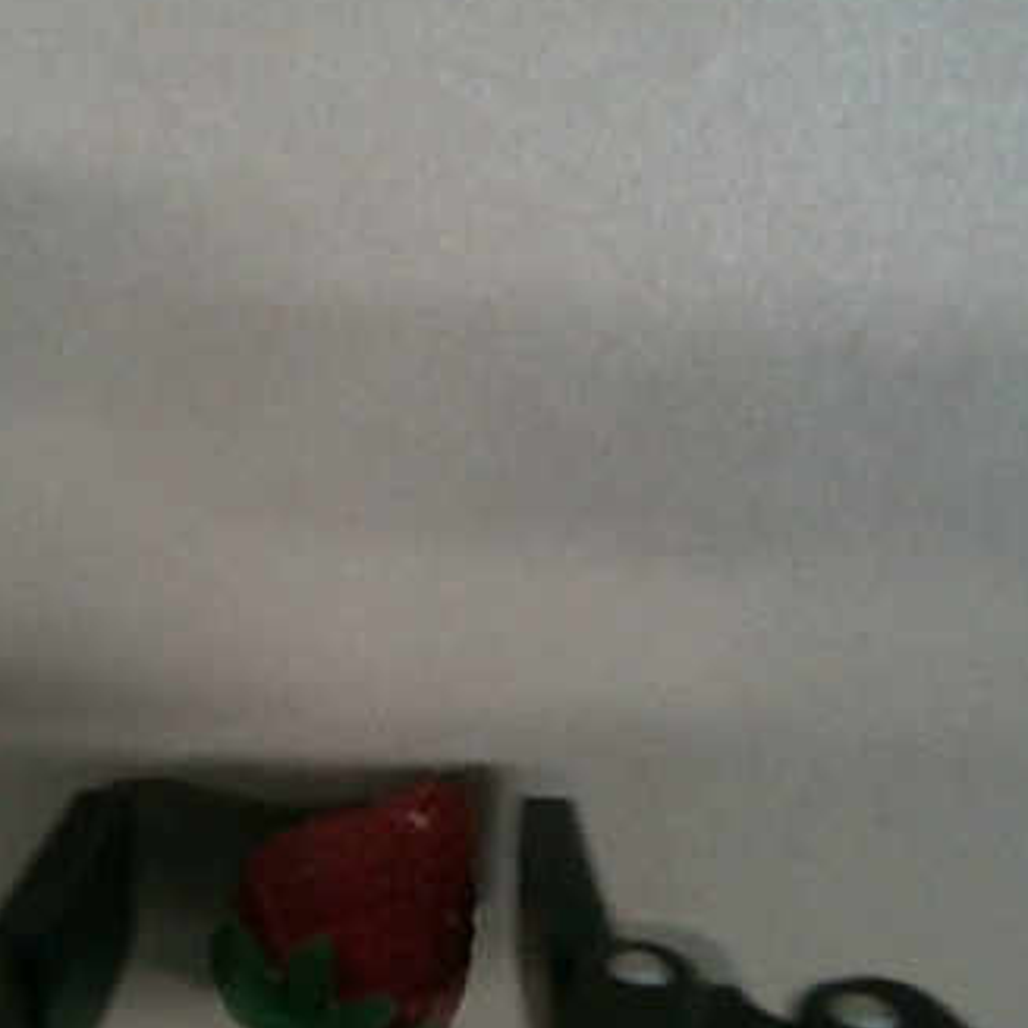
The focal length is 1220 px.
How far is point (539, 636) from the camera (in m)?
0.154
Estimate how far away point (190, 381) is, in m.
0.143
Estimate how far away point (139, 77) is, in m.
0.136
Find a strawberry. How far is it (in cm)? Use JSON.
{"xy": [344, 950], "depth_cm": 13.7}
